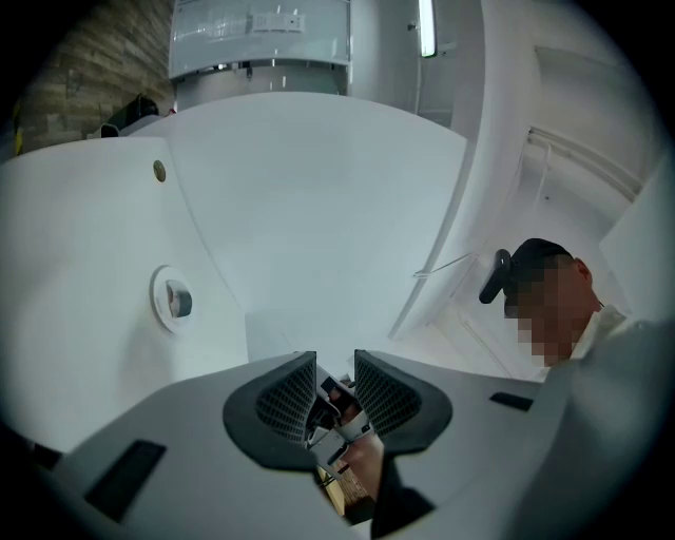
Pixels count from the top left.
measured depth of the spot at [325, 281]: 87.9 cm
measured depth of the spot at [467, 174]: 74.8 cm
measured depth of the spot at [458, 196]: 85.9 cm
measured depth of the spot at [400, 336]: 214.3 cm
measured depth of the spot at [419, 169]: 66.8 cm
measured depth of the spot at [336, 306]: 108.1 cm
